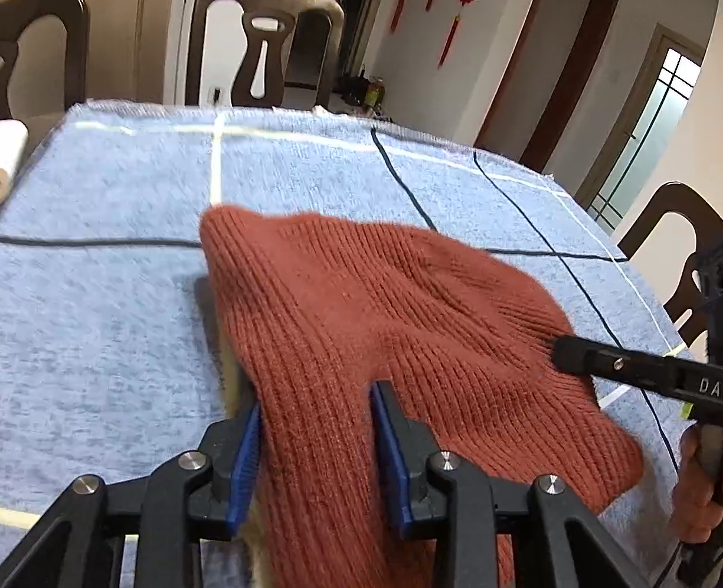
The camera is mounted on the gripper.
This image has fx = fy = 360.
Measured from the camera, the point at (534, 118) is 2.494 metres away.
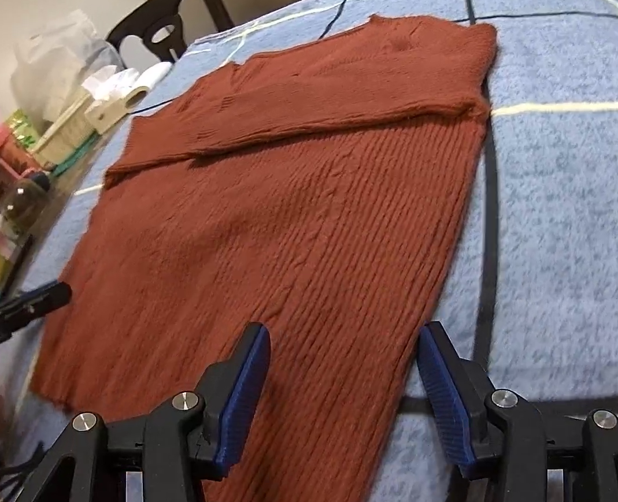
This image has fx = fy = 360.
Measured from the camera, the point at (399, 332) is 0.122 metres away.
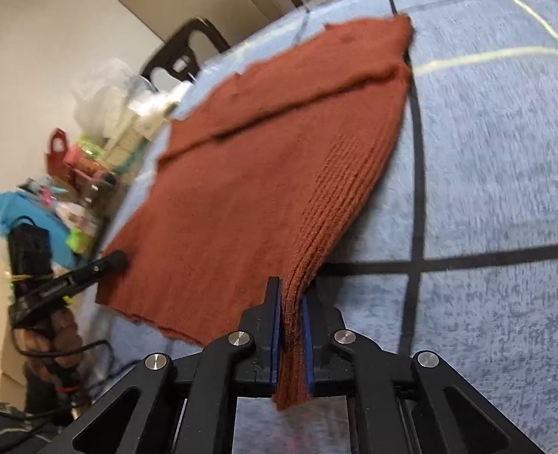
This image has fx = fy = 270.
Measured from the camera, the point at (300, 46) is 0.313 metres away.
